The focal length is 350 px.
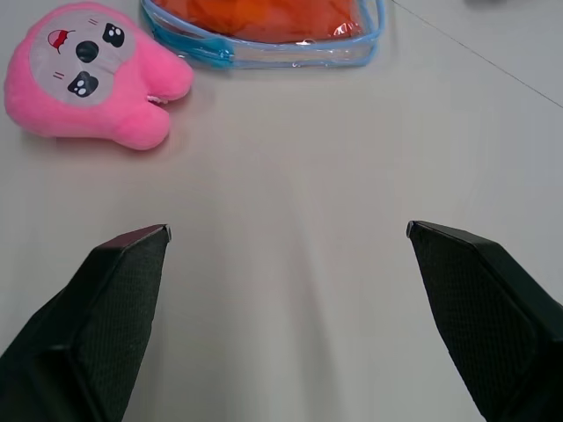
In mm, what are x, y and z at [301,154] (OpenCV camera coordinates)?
(17, -39, 239)

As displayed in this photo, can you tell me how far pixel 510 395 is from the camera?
0.201ft

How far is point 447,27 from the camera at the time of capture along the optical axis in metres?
0.311

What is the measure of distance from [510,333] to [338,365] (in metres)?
0.125

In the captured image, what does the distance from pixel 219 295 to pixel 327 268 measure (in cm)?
6.2

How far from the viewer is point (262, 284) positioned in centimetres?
19.5

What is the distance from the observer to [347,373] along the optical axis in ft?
0.558

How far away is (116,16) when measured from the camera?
0.199 meters

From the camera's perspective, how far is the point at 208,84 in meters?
0.263

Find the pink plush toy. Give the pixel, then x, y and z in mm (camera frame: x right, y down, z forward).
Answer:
(88,71), at (-99, -73, 181)

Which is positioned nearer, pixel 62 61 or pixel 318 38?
pixel 62 61

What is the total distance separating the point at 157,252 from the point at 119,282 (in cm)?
2.5

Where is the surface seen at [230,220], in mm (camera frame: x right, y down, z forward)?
(-28, 6, 213)

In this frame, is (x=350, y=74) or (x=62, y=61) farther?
(x=350, y=74)

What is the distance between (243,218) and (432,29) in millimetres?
251

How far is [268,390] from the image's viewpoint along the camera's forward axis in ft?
0.552

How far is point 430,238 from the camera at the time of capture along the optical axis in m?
0.092

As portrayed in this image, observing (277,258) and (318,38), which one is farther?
(318,38)
